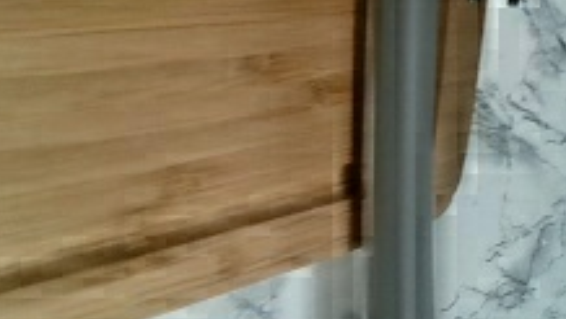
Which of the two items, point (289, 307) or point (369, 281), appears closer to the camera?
point (369, 281)

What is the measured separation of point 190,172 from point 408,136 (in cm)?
5.4

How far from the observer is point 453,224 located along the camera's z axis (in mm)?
260

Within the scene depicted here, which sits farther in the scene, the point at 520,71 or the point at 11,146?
the point at 520,71

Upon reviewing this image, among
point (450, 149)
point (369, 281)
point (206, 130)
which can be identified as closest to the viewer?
point (206, 130)

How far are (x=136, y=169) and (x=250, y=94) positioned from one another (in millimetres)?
31

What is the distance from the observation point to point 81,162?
16.4cm

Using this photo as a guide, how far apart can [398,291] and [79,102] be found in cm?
9.0

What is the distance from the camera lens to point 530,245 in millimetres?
286

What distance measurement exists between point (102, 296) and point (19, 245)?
2.1 cm

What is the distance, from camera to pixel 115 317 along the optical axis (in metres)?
0.174

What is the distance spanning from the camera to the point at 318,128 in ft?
0.647

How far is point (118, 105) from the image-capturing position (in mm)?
166

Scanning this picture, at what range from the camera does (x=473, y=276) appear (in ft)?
0.887

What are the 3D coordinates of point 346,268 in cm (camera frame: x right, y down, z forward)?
(1.9, 3.2, 23.6)

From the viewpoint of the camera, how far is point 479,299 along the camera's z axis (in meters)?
0.274

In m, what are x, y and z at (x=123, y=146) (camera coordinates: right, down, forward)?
(-0.033, -0.003, 0.169)

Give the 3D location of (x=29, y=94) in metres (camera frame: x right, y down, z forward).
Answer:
(-0.047, -0.012, 0.156)

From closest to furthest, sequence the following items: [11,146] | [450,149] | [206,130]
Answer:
[11,146], [206,130], [450,149]

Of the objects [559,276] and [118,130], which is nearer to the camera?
[118,130]

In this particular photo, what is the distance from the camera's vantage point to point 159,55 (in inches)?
6.68

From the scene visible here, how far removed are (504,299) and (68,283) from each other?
0.556ft

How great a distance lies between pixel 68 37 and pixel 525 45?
16.5 centimetres
